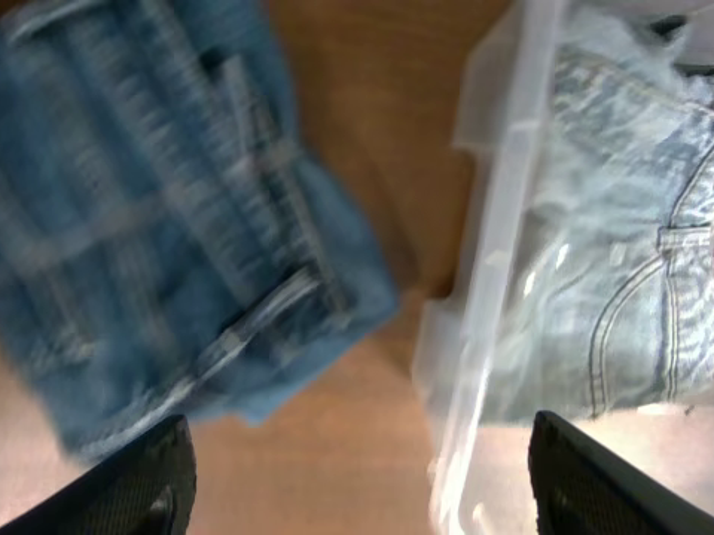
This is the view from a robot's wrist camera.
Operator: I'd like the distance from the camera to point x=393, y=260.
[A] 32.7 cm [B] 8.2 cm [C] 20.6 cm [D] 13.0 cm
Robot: [A] 32.7 cm
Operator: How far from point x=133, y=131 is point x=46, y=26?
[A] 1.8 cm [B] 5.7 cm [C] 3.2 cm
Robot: [B] 5.7 cm
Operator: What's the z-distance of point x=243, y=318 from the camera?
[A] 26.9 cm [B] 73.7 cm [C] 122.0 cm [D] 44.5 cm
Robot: [A] 26.9 cm
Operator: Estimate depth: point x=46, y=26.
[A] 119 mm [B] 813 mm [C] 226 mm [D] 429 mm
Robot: [C] 226 mm
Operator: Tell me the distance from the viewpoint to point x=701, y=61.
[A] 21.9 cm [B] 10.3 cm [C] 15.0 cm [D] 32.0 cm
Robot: [D] 32.0 cm
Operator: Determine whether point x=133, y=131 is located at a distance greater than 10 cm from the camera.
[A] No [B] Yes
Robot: [B] Yes
